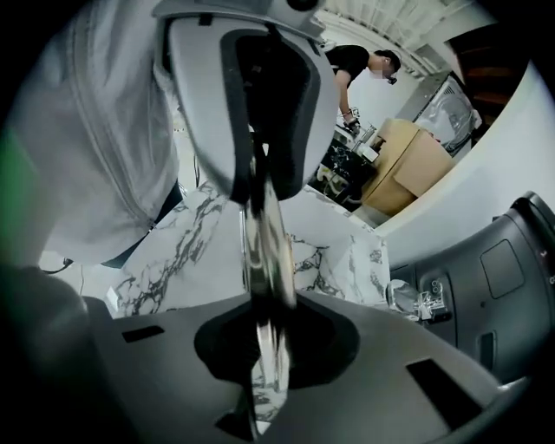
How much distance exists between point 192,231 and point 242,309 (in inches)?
7.46

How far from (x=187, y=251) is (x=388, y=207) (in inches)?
35.07

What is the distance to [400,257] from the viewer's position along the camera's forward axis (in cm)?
64.1

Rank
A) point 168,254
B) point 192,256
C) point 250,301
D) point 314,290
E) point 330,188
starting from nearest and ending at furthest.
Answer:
point 250,301
point 168,254
point 192,256
point 314,290
point 330,188

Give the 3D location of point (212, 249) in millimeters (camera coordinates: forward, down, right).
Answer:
(307, 64, -174)

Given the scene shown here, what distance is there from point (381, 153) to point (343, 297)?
0.78 m

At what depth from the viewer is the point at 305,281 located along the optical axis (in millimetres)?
364

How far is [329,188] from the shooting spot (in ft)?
4.10

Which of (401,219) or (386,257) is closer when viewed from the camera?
(386,257)

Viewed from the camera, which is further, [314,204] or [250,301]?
[314,204]

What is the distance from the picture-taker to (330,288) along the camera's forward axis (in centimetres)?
29.5

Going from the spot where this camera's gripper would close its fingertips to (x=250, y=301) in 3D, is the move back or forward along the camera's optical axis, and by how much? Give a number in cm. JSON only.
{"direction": "back", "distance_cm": 2.8}

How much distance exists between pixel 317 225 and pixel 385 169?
531 millimetres

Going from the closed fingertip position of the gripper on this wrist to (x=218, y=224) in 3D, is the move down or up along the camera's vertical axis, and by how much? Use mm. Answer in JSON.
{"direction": "up", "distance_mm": 53}

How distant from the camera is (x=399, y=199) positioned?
1.806 feet

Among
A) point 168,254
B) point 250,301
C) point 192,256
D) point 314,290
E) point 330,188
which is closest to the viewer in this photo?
point 250,301

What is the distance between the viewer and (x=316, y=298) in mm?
83

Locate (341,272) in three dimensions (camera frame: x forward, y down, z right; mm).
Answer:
(294, 119, 148)

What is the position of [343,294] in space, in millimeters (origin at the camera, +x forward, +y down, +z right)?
(244, 150, 135)

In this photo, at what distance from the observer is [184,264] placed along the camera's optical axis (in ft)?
0.72

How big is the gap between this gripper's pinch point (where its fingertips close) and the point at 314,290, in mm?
307

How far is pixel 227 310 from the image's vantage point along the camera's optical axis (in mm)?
62

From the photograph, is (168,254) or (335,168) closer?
(168,254)

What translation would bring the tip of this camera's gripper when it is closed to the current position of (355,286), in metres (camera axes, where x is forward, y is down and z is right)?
(0.151, 0.089, 0.178)

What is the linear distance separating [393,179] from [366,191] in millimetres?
175

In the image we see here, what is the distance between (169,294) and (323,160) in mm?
814

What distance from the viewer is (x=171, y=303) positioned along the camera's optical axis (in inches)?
8.19
